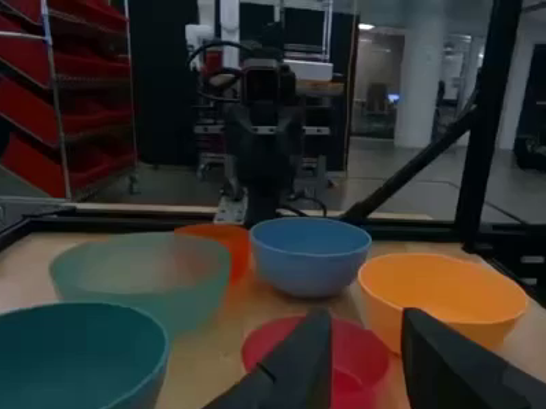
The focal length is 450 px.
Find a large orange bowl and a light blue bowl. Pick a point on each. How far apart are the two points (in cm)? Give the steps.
Large orange bowl: pixel (457, 288), depth ≈ 51.2 cm
Light blue bowl: pixel (310, 268), depth ≈ 49.6 cm
Difference in the image plane ≈ 17.0 cm
Depth difference = 51.2 − 49.6 = 1.6 cm
Total distance = √(difference in the image plane² + depth difference²) = √(17.0² + 1.6²) = 17.1 cm
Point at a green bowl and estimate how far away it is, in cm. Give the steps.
Position in the image: (158, 273)
Edges: (73, 248), (221, 299)
Size in the image = √((221 − 73)² + (299 − 248)²) = 157 px
Real size ≈ 16.1 cm
Distance = focal length × real size ÷ size in the image = 450 × 16.1 ÷ 157 = 46.1 cm
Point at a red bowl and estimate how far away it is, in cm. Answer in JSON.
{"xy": [360, 352], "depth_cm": 38.8}
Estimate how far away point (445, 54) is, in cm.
459.5
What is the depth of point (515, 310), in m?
0.430
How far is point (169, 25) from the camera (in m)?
3.560
